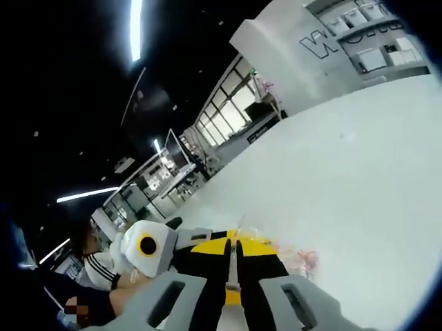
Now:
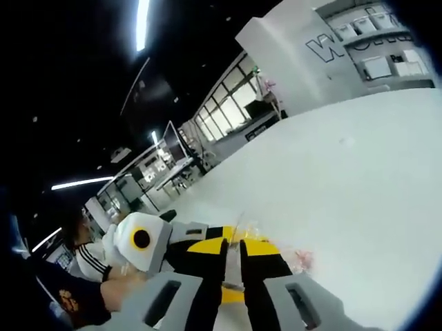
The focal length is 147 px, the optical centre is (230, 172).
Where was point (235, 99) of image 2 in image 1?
[234, 103]
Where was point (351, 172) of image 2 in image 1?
[351, 167]
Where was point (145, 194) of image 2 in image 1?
[151, 202]
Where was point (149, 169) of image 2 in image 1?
[154, 178]
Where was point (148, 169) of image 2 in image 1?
[152, 177]
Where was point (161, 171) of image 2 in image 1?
[165, 179]
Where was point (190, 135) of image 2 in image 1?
[192, 142]
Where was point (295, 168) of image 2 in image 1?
[296, 168]
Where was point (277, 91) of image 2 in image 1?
[276, 91]
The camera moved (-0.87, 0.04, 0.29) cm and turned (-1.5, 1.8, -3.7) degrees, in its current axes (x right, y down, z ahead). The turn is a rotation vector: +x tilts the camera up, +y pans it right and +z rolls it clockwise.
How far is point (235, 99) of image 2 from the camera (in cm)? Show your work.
Same point in image 1: (234, 103)
Lens distortion: too large to triangulate
Estimated depth: about 415.4 cm
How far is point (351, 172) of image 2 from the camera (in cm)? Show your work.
Same point in image 1: (351, 167)
Lens distortion: too large to triangulate
Estimated depth: about 20.5 cm
